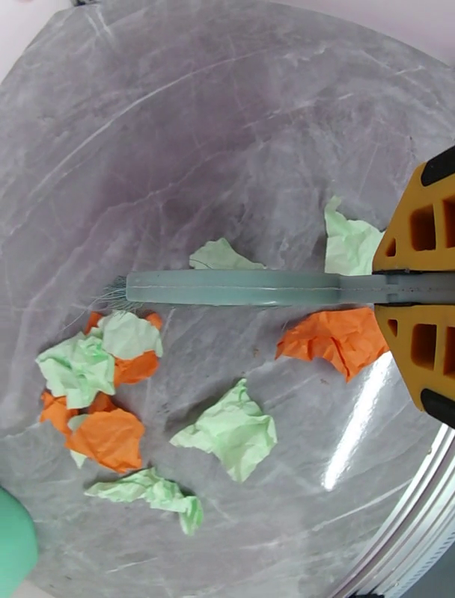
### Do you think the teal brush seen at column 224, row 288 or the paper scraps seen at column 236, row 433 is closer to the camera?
the teal brush

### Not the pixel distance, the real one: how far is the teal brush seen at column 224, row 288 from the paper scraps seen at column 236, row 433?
around 216 mm

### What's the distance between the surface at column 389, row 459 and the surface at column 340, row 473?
around 54 mm

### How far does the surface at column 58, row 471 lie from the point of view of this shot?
around 279 mm

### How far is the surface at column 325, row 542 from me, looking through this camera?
around 252 mm

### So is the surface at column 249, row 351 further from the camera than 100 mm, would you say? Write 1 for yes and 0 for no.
1

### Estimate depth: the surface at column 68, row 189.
around 282 mm

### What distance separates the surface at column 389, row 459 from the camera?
around 250 mm

